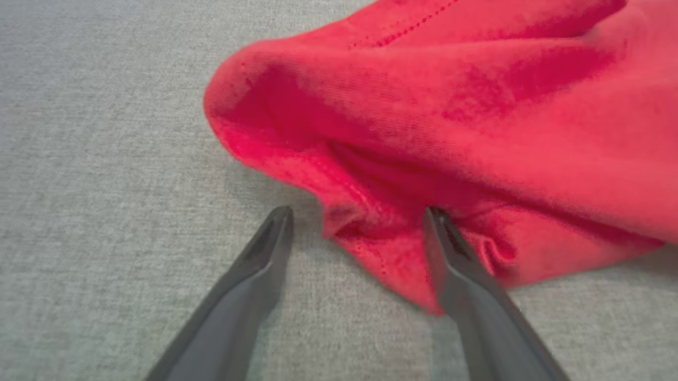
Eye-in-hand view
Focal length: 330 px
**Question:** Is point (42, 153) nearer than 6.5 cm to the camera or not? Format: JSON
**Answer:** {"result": false}

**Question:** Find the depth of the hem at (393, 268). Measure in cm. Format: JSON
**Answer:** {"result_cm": 9.5}

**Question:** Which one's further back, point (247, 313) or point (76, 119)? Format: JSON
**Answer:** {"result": "point (76, 119)"}

